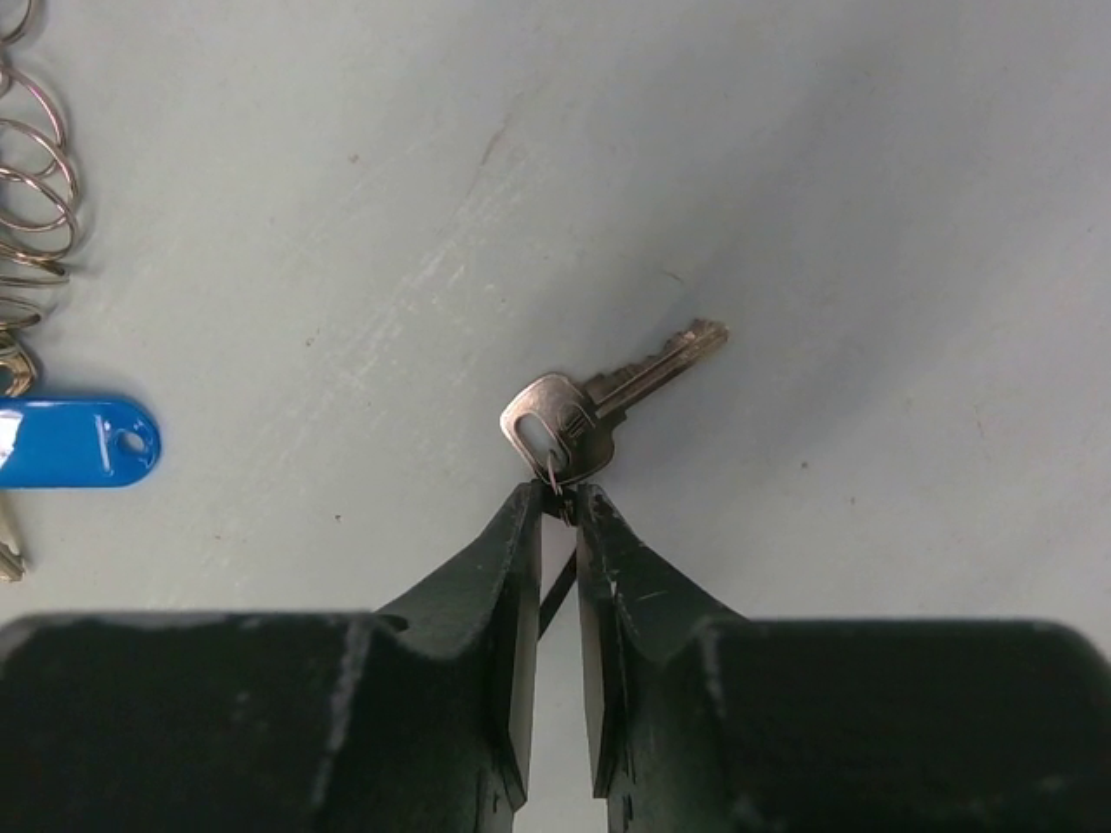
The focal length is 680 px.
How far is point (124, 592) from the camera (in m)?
0.182
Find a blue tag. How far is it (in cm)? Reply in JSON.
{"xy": [59, 443], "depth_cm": 16.2}
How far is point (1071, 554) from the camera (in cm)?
16.5
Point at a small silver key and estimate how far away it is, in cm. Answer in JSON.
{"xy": [558, 424], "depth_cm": 16.0}
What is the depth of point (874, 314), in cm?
15.1
